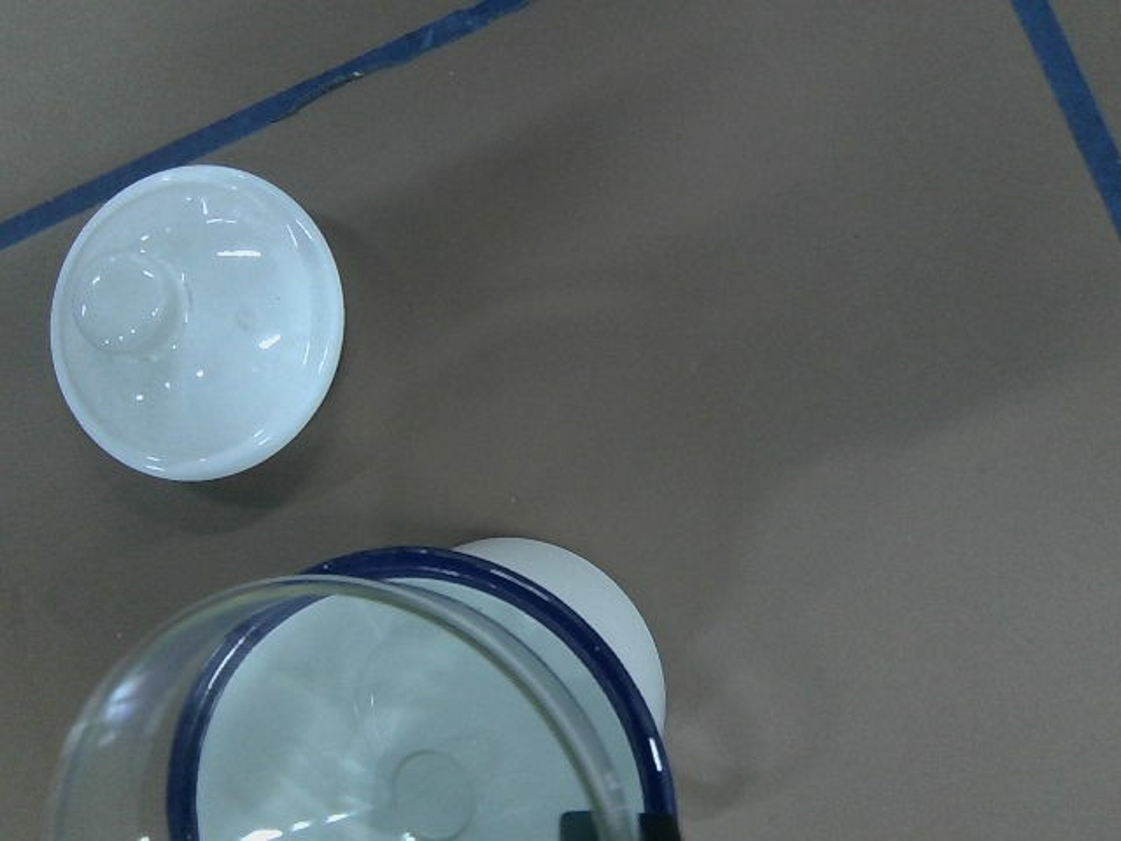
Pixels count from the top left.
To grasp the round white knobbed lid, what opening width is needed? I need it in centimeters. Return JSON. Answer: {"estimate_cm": 9.9}
